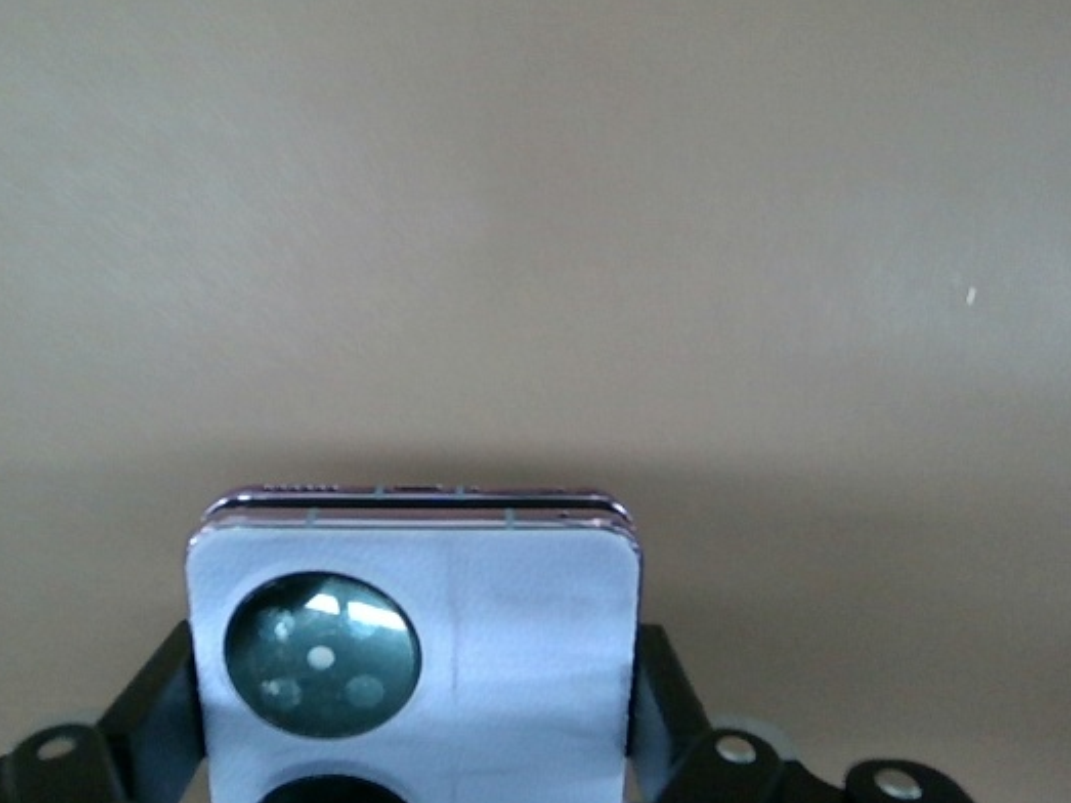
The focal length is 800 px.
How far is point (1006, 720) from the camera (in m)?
0.301
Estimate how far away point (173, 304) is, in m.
0.249
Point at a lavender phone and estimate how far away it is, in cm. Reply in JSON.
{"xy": [414, 662], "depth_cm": 13.1}
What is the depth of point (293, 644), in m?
0.130
